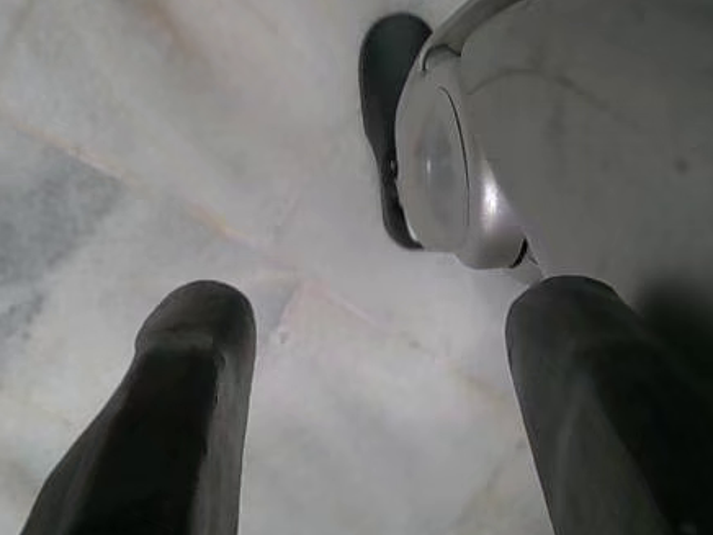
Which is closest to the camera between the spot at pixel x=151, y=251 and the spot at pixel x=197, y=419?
spot at pixel x=197, y=419
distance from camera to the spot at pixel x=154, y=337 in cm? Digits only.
8.0
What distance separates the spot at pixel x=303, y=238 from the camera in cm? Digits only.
58.6
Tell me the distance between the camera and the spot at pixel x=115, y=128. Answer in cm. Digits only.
55.8
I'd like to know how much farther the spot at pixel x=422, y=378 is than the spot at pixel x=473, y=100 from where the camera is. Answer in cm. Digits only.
42.6
